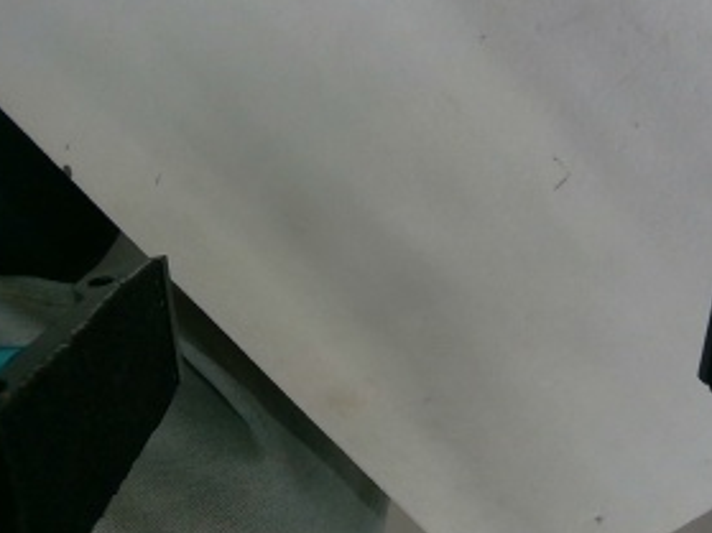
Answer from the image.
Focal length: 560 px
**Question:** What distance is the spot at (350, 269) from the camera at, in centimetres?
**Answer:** 15.0 centimetres

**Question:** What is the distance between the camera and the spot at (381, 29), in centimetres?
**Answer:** 13.4 centimetres

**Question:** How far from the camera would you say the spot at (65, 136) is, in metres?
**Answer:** 0.150 metres

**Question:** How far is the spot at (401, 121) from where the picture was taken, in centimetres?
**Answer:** 13.9 centimetres

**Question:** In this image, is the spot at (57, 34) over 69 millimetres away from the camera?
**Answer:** yes

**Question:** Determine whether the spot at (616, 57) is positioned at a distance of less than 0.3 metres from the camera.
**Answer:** yes

